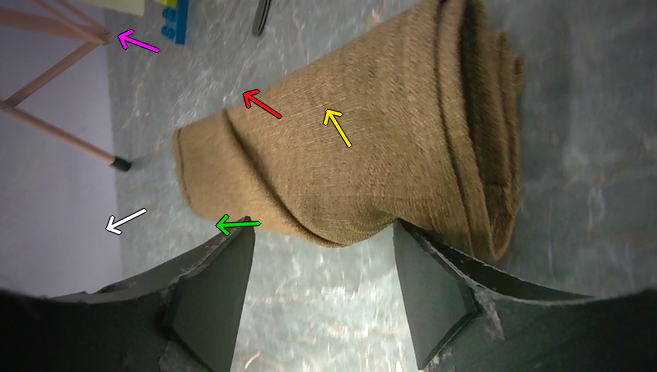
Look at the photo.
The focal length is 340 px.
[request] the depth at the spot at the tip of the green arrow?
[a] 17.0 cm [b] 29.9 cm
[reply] b
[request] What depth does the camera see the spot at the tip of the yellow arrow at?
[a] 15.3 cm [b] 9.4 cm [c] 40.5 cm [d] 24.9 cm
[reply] a
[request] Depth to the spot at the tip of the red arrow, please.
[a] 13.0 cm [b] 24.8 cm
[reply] b
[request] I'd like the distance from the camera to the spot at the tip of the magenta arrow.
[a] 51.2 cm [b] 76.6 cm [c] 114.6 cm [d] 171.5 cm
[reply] a
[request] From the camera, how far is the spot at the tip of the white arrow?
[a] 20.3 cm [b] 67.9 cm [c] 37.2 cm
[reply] b
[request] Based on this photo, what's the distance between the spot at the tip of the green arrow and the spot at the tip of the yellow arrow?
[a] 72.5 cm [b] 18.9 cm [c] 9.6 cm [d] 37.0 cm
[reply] b
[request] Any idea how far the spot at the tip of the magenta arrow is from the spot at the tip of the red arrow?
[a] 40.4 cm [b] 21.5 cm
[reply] a
